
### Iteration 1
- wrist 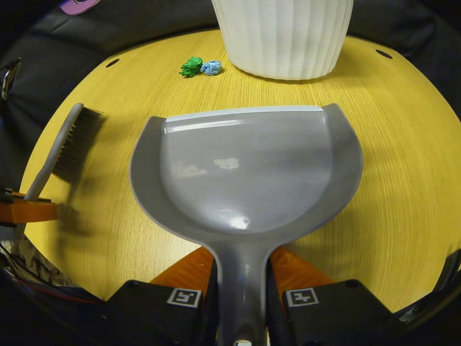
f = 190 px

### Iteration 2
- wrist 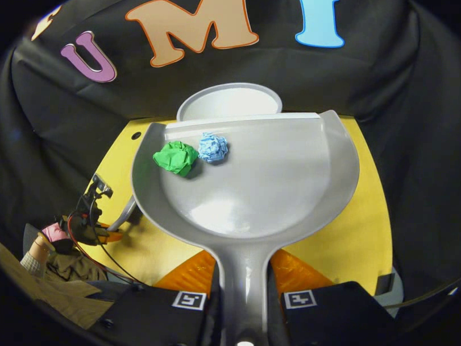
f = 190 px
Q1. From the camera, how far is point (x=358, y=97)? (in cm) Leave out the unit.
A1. 48.8

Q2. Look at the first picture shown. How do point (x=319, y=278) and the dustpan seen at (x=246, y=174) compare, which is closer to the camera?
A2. point (x=319, y=278)

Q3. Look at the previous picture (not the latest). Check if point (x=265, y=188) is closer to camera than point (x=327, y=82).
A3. yes

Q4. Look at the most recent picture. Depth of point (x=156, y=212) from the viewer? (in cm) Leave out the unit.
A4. 13.6

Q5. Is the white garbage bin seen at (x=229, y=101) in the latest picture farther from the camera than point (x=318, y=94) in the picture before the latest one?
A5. yes

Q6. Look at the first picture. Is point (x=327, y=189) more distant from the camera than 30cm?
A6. no

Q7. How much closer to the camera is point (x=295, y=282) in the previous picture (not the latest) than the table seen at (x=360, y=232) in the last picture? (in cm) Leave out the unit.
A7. 26.5

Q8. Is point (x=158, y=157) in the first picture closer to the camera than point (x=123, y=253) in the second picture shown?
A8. yes

